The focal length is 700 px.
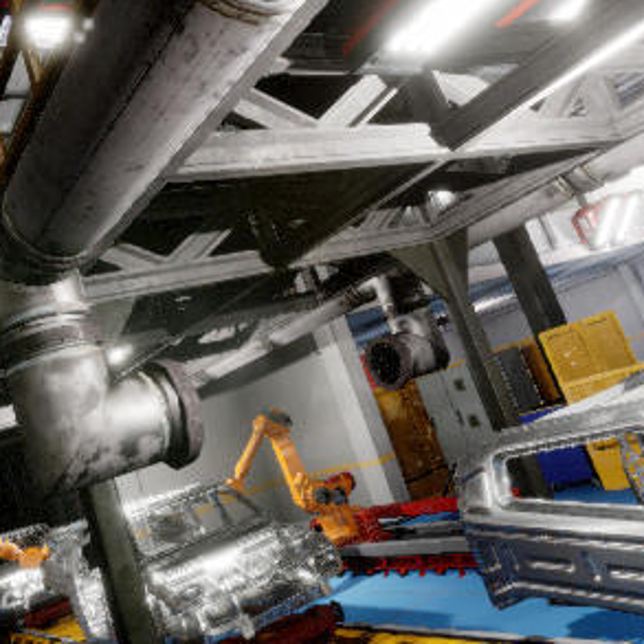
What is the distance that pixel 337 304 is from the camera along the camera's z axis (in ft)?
28.2

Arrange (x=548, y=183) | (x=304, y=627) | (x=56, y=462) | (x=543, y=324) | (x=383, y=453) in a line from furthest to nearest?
1. (x=383, y=453)
2. (x=543, y=324)
3. (x=304, y=627)
4. (x=548, y=183)
5. (x=56, y=462)

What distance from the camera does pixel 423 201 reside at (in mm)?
7078

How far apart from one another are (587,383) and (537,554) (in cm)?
811

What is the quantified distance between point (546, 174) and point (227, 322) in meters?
3.59

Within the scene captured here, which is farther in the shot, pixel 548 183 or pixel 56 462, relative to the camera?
pixel 548 183

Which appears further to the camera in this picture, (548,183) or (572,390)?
(572,390)

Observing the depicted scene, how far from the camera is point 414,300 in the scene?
7847 mm

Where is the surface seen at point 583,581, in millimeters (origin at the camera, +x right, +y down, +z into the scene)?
(1049, 1049, 3166)

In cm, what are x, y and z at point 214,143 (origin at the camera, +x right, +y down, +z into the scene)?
(-53, -86, 326)

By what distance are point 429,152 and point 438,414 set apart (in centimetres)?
1039

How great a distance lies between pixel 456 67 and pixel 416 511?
7247 millimetres

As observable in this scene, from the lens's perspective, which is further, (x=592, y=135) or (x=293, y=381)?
(x=293, y=381)

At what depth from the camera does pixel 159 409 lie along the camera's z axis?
3583 millimetres

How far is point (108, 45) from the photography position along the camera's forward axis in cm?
198

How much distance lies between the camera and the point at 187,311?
7019mm

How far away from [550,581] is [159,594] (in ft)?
15.0

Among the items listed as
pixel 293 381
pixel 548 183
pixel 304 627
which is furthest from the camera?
pixel 293 381

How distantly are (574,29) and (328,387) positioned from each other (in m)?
11.0

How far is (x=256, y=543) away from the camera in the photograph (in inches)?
305

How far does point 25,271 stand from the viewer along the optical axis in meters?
3.24

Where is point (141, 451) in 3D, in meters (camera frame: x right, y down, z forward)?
(-0.92, 0.64, 3.52)

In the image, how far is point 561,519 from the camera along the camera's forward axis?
320 centimetres
